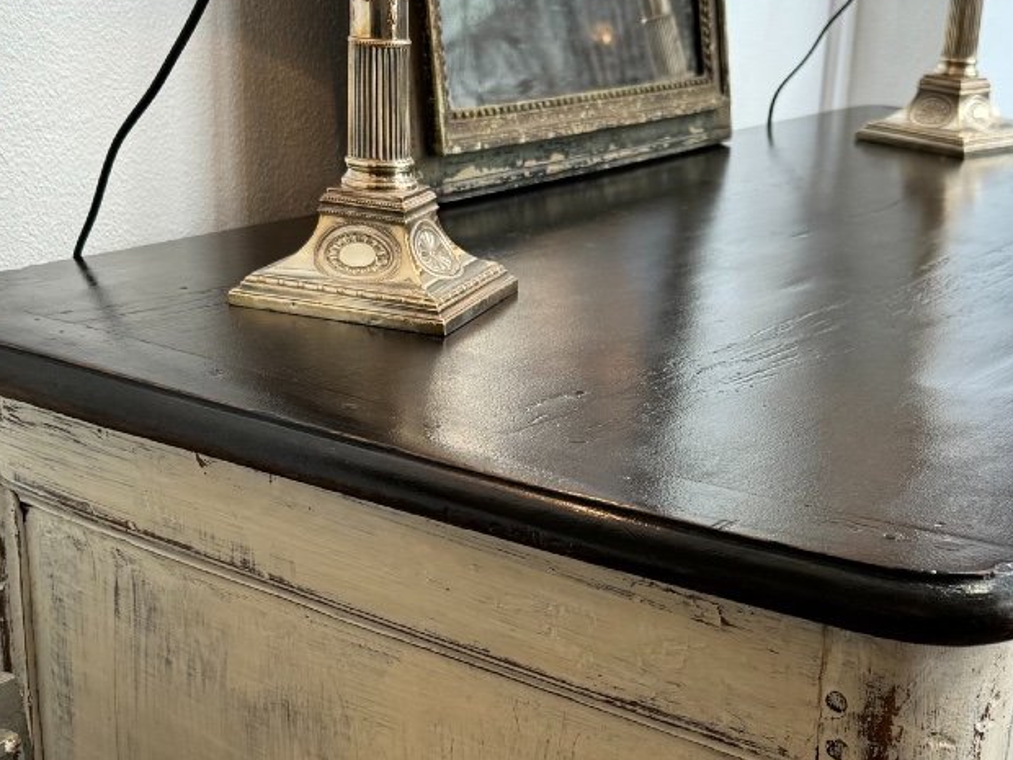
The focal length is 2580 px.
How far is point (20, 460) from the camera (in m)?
1.38
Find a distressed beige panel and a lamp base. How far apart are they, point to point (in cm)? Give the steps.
Distressed beige panel: pixel (437, 577), depth ≈ 127.4 cm
Lamp base: pixel (381, 267), depth ≈ 139.7 cm
Difference across the image ≈ 17.8 cm
Depth difference = 139.7 − 127.4 = 12.3 cm
Total distance = √(difference across the image² + depth difference²) = √(17.8² + 12.3²) = 21.6 cm
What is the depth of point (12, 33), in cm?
145.1
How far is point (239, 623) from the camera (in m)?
1.36
